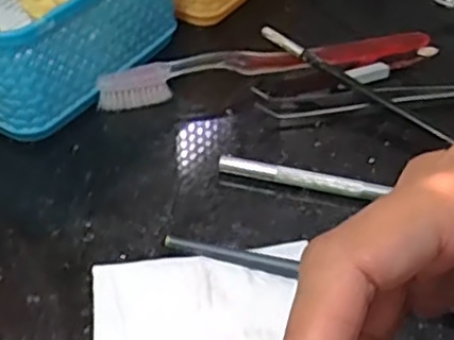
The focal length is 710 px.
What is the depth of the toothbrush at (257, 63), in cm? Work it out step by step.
Edges: (97, 92), (430, 38)
True size across the line of sight: about 18.2 cm
Size in the image = sqrt((430 - 97)^2 + (92 - 38)^2) = 337 px
Distance from the camera = focal length * true size / size in the image = 710 * 18.2 / 337 = 38.3 cm
